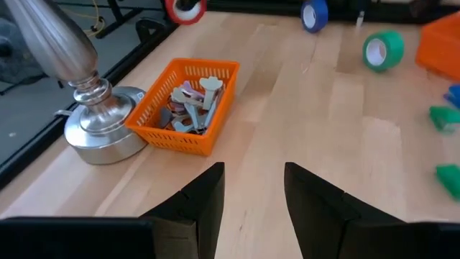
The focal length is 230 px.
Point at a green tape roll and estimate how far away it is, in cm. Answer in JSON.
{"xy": [384, 44], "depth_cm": 36.9}
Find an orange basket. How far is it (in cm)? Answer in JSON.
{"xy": [184, 69], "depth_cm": 38.1}
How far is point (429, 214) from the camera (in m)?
0.241
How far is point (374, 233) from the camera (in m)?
0.048
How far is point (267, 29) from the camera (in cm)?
53.6
